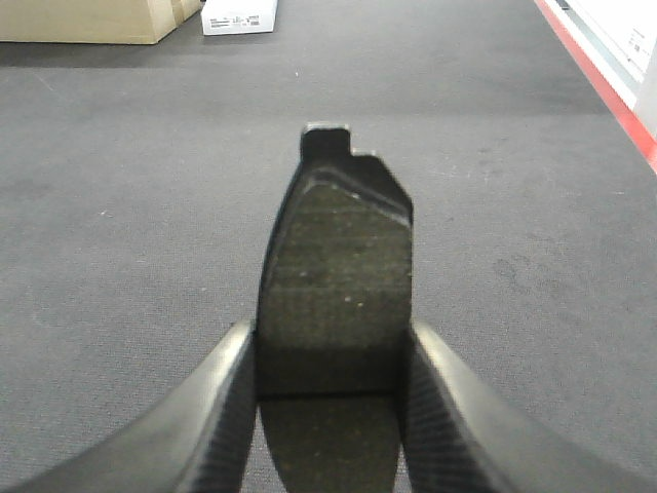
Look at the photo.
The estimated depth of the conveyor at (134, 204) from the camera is 57 cm.
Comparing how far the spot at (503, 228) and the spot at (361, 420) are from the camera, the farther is the spot at (503, 228).
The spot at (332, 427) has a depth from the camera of 12 cm.
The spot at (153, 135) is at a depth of 70 cm.
